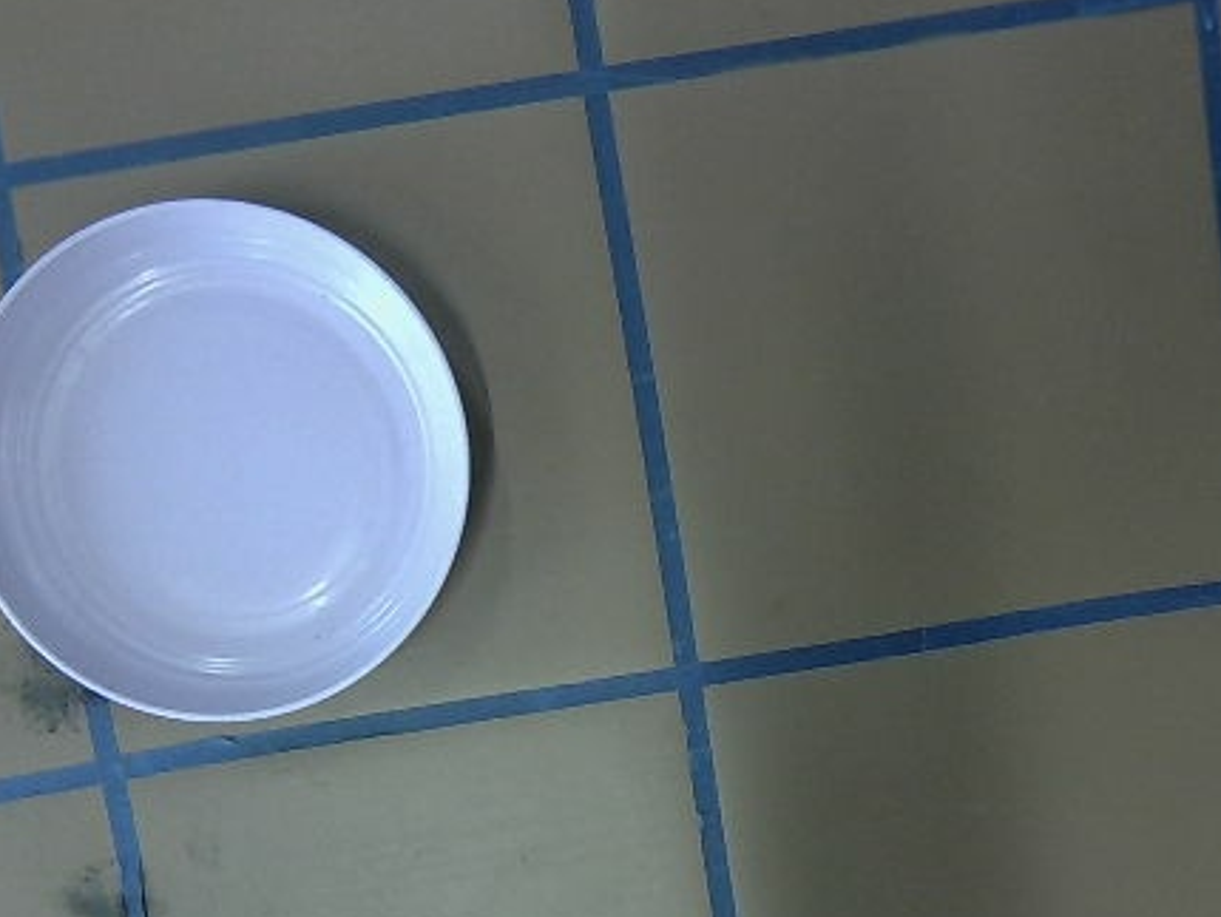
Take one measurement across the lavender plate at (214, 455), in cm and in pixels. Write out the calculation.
Actual size ≈ 19.8 cm
Edges: (210, 200), (210, 722)
Apparent size = 722 - 200 = 522 px
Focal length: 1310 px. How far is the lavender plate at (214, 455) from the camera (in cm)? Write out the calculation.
Distance from the camera = focal length · actual size / apparent size = 1310 · 19.8 / 522 = 49.7 cm
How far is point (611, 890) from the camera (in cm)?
54.1
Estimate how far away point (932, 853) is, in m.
0.54
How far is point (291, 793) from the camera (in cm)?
53.7
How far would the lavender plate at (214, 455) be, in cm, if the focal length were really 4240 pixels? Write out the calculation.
Distance from the camera = focal length · actual size / apparent size = 4240 · 19.8 / 522 = 160.8 cm
